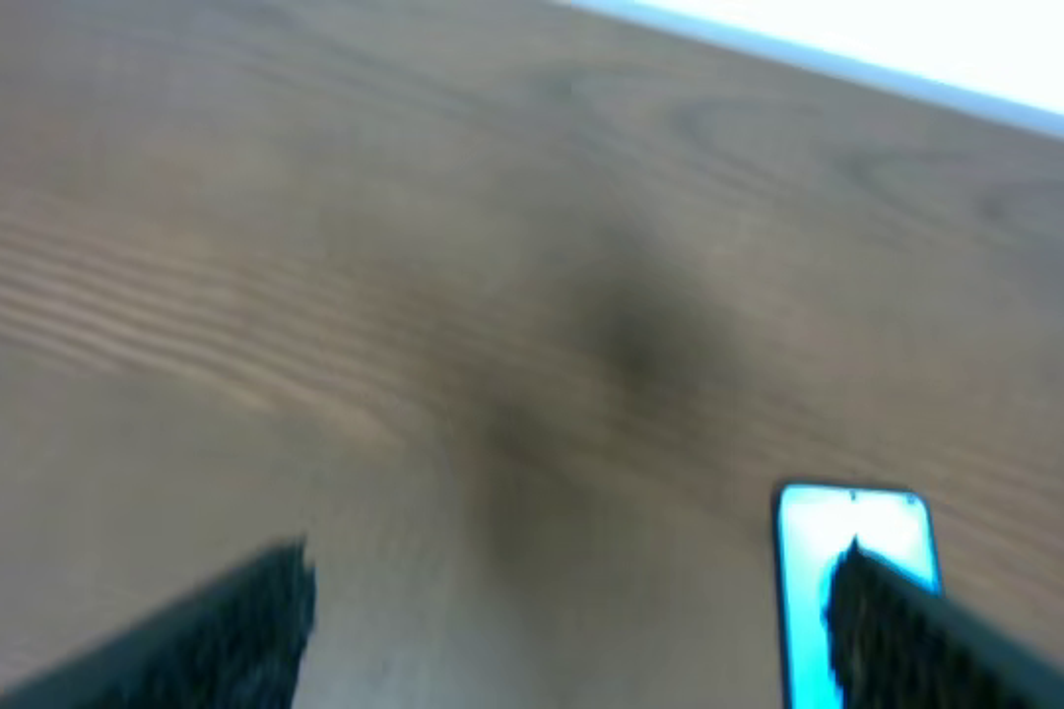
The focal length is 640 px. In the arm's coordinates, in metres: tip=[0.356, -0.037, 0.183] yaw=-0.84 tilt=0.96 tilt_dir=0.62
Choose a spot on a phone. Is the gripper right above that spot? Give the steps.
Phone: pixel (828, 513)
Spot straight below the gripper: (500, 656)
Gap right in the picture ≈ 0.154 m
Gap up in the picture ≈ 0.065 m
Picture right, in the arm's axes = (cos(yaw), sin(yaw)) = (cos(-0.84), sin(-0.84)) = (0.667, -0.745)
Picture up, in the arm's axes = (-sin(yaw), cos(yaw)) = (0.745, 0.667)
Move = gap right × picture right + gap up × picture up = 0.154 × (0.667, -0.745) + 0.065 × (0.745, 0.667) = (0.151, -0.071) m
New position = tip + move = (0.356, -0.037) + (0.151, -0.071) = (0.507, -0.108) m
Length of the move = √(0.151² + (-0.071)²) = 0.167 m
Lined up (within 0.02 m)? 0.167 ≥ 0.02, so no
